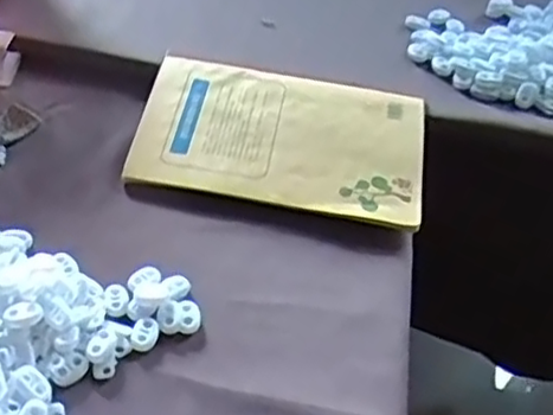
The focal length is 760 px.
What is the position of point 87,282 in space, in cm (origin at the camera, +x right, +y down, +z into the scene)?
(-11.6, 4.6, 45.9)

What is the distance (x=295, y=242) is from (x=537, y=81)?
269 mm

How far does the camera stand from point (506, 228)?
70.1cm

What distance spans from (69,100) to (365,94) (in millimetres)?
235

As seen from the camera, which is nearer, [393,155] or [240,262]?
[240,262]

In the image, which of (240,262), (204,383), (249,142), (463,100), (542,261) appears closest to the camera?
(204,383)

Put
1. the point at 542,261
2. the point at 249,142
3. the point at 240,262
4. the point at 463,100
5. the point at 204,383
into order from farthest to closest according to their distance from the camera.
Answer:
the point at 542,261 → the point at 463,100 → the point at 249,142 → the point at 240,262 → the point at 204,383

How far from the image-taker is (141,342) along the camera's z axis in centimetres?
44.1

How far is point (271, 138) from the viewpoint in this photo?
1.878 feet

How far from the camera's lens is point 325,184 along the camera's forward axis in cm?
55.1

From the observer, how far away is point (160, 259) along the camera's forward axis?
497mm

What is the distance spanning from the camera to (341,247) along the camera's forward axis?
53.1cm

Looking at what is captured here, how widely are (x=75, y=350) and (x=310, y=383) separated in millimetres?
136

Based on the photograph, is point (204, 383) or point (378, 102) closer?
point (204, 383)

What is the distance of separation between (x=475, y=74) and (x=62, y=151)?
345 mm

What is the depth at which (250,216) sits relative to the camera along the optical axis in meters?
0.53

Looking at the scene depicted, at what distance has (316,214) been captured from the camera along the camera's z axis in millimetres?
535

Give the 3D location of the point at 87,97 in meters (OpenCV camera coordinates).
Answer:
(-0.151, -0.088, 0.601)

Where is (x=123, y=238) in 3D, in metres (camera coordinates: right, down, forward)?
(-0.102, 0.021, 0.504)

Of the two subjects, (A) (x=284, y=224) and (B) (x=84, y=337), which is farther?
(A) (x=284, y=224)

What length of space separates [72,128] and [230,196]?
140 mm

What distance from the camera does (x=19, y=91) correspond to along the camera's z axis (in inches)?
23.69

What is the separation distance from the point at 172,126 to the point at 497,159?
26.4cm
